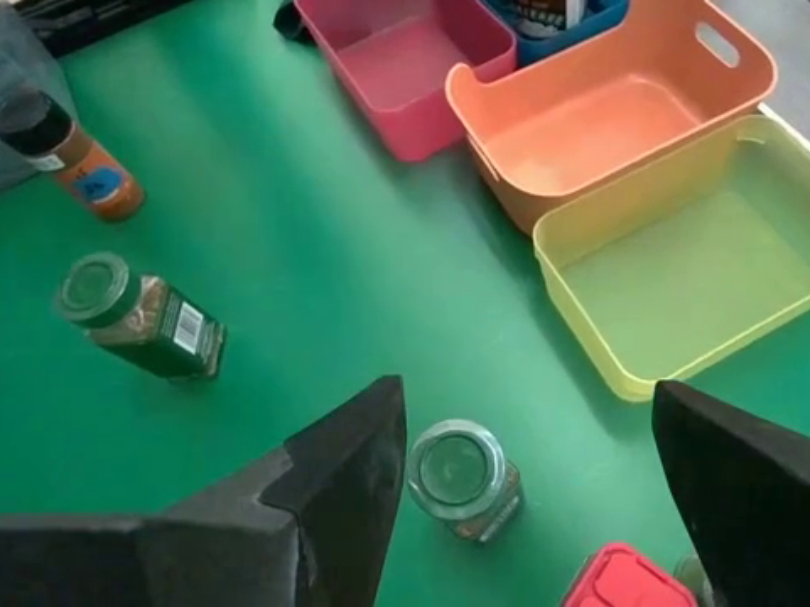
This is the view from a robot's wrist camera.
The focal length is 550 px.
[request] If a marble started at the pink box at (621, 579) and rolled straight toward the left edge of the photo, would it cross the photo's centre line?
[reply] Yes.
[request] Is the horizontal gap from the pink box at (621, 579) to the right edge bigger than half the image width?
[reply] No.
